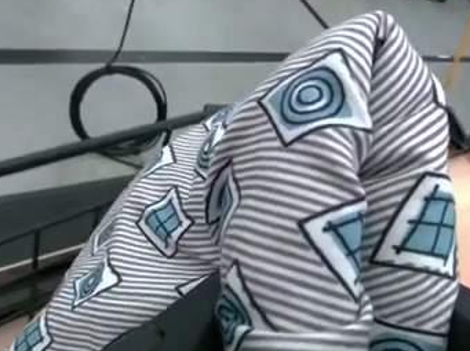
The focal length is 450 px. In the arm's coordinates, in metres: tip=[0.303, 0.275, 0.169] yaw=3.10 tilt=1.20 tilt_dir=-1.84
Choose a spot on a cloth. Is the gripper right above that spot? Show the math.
Cloth: at (294, 197)
Where the gripper would land: (322, 278)
Offset right in the image ≈ -0.026 m
Offset up in the image ≈ -0.012 m, ignoring height (the point only appears above the landing spot because of the viewpoint)
Image right, in the arm's axes = (cos(yaw), sin(yaw)) = (cos(3.10), sin(3.10)) = (-0.999, 0.042)
Image up, in the arm's axes = (-sin(yaw), cos(yaw)) = (-0.042, -0.999)
Move = offset right × image right + offset up × image up = -0.026 × (-0.999, 0.042) + (-0.012) × (-0.042, -0.999) = (0.026, 0.011) m
Target = tip + move = (0.303, 0.275) + (0.026, 0.011) = (0.329, 0.286) m
Distance to move = √(0.026² + 0.011²) = 0.028 m
Lined up (within 0.02 m)? 0.028 ≥ 0.02, so no
